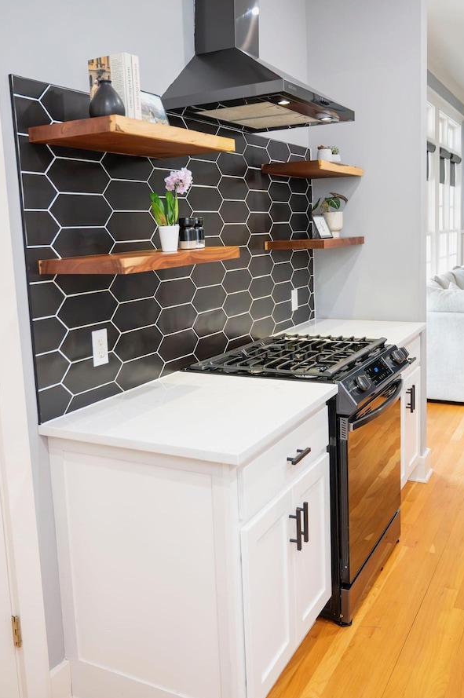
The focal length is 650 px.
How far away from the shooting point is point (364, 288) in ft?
11.6

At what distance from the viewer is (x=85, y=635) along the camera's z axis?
6.30 feet

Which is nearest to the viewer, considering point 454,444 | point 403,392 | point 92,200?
point 92,200

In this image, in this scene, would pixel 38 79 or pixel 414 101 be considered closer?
pixel 38 79

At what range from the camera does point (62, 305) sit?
1911 mm

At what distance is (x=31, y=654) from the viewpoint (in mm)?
1847

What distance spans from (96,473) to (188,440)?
31 cm

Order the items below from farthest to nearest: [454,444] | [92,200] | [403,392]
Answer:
1. [454,444]
2. [403,392]
3. [92,200]

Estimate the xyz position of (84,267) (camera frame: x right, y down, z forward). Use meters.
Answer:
(-0.39, -0.22, 1.73)

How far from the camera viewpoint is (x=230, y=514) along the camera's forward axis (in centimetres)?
161

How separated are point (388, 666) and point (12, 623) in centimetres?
117

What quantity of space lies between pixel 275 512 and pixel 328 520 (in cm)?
44

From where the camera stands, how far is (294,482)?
193cm

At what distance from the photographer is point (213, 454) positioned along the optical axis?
1.58 metres

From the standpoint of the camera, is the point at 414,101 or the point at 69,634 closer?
the point at 69,634

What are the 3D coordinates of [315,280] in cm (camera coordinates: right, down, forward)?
(47, -39, 366)

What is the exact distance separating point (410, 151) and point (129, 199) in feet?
5.77

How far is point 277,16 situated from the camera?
10.2 ft

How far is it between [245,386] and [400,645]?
1012 mm

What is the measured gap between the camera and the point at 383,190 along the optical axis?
340cm

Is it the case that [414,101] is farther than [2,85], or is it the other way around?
[414,101]

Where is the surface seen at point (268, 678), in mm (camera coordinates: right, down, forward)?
(103, 916, 1802)

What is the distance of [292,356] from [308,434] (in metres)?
0.66
